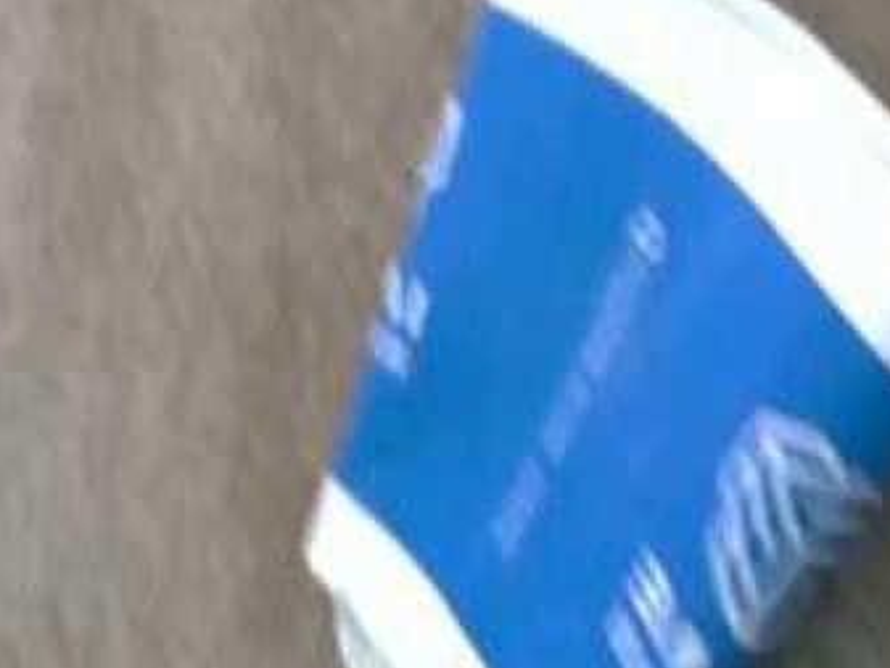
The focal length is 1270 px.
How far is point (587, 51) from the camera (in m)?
0.22
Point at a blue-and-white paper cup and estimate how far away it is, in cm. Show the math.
Location: (687, 286)
Opposite edges: (384, 282), (822, 577)
Size in pixels = √((822 - 384)² + (577 - 282)²) = 528 px
True size ≈ 9.3 cm
Distance = focal length × true size / size in pixels = 1270 × 9.3 / 528 = 22.4 cm
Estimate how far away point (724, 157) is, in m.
0.20
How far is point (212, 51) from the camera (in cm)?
34.3
